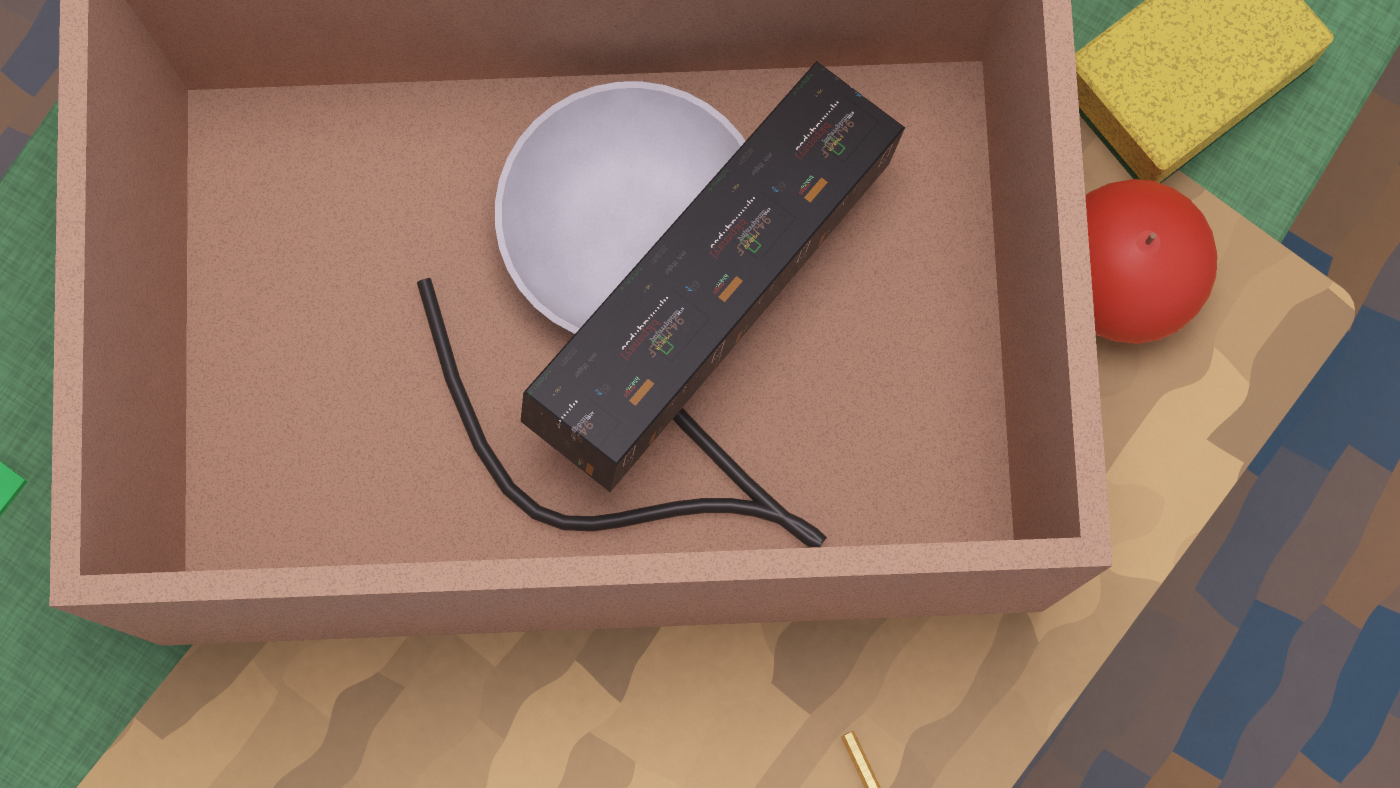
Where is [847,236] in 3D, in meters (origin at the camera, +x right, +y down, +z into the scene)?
(0.066, -0.070, 1.001)

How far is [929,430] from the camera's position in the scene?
98.4 centimetres

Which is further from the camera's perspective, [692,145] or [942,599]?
[692,145]

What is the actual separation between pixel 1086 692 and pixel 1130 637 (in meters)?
0.054

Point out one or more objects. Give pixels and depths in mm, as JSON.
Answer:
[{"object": "bowl", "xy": [602, 189], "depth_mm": 1001}, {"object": "sponge", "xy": [1190, 75], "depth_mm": 980}]

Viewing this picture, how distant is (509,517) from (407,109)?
192mm

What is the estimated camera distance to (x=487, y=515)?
0.977 m

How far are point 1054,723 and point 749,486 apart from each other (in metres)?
0.165

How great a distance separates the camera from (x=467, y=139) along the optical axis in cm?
101.0

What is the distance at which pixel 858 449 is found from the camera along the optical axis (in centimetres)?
98.3

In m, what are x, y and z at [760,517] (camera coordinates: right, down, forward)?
(0.026, 0.053, 0.973)

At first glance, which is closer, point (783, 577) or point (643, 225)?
point (783, 577)

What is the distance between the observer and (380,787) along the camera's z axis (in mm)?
958

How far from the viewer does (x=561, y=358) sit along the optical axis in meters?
0.895

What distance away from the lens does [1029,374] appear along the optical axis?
913mm

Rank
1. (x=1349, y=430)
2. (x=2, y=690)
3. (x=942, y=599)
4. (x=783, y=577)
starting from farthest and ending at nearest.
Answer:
1. (x=1349, y=430)
2. (x=2, y=690)
3. (x=942, y=599)
4. (x=783, y=577)

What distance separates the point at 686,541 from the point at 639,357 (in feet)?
0.364

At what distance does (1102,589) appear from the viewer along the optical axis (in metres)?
0.974
